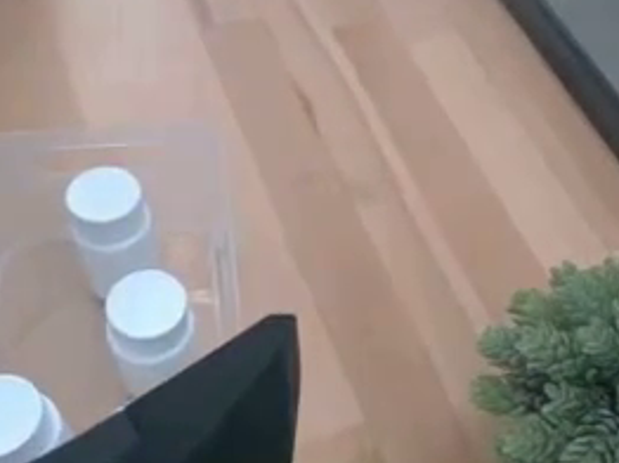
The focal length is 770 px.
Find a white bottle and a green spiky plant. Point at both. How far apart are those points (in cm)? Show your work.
White bottle: at (105, 206), depth ≈ 37.4 cm
Green spiky plant: at (558, 386), depth ≈ 31.5 cm
Offset across the image ≈ 22.3 cm
Depth offset = 37.4 − 31.5 = 5.9 cm
Total distance = √(offset across the image² + depth offset²) = √(22.3² + 5.9²) = 23.1 cm
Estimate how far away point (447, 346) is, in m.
0.438
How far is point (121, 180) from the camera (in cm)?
38.5
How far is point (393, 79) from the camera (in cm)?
55.5
